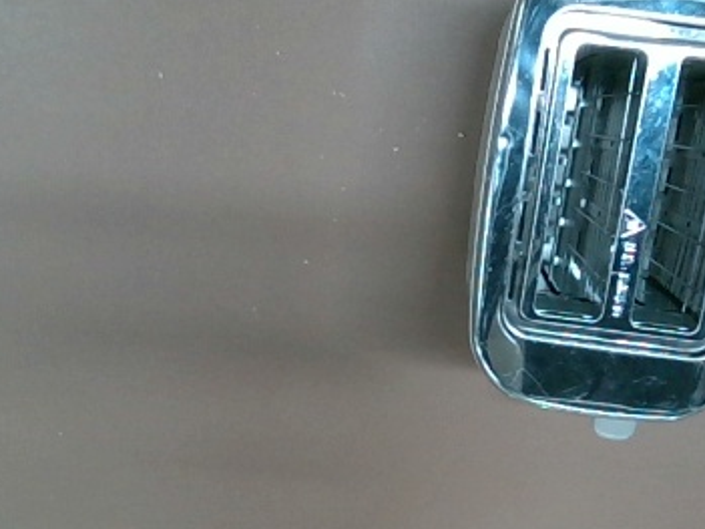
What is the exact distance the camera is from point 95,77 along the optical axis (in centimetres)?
60.0

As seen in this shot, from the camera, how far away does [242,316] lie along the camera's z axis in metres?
0.620

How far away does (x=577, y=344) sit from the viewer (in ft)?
1.345

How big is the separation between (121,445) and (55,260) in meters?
0.161

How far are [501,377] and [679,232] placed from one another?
0.495ft

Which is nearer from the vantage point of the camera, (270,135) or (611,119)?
(611,119)

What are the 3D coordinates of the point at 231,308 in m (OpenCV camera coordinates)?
(-0.094, 0.036, 0.619)

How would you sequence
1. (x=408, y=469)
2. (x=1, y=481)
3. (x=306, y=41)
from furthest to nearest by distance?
1. (x=1, y=481)
2. (x=408, y=469)
3. (x=306, y=41)

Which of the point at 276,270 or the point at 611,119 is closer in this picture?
the point at 611,119

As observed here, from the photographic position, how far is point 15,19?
23.66 inches

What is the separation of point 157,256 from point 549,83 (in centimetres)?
34.9

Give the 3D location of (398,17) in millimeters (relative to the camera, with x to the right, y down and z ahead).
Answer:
(34, -175, 566)

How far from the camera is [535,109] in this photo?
392 mm

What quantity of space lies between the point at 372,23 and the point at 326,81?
53 millimetres

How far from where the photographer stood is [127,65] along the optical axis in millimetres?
596

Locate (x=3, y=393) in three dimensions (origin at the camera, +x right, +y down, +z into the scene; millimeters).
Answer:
(-290, 108, 659)

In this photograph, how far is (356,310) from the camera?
23.93 inches

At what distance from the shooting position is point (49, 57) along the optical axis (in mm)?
602

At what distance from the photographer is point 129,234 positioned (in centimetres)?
61.8

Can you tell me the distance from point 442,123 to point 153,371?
11.90 inches

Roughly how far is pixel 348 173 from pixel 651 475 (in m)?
0.341

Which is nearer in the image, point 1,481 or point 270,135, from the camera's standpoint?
point 270,135

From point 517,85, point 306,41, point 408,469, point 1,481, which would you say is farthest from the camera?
point 1,481
